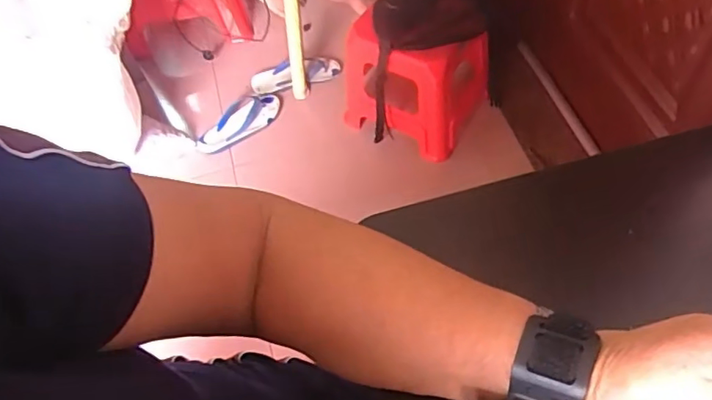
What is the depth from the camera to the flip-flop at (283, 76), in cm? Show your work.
Opposite edges: (250, 85), (341, 63)
True size across the view ≈ 25.9 cm
Apparent size = √((341 − 250)² + (85 − 63)²) = 94 px
Focal length ≈ 550 px
Depth = focal length × true size ÷ apparent size = 550 × 25.9 ÷ 94 = 151.5 cm
